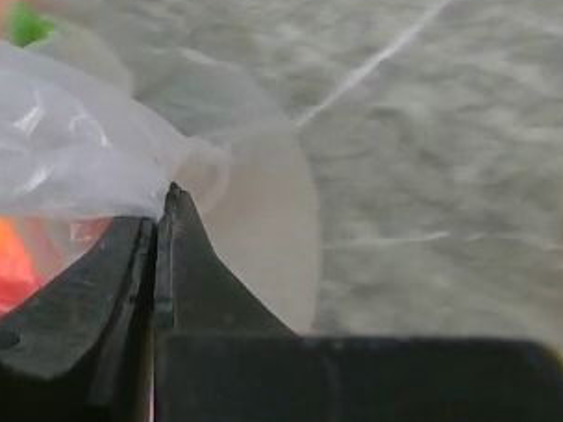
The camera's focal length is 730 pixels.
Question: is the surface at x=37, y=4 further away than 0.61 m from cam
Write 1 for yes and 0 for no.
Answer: 0

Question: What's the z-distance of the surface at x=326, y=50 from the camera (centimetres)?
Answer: 36.2 cm

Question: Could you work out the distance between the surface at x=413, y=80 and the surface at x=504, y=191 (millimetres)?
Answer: 66 mm

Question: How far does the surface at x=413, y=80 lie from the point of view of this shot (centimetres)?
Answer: 35.9 cm

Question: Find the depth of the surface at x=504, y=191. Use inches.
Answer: 13.9 in

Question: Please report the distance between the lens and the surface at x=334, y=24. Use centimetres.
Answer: 36.3 cm

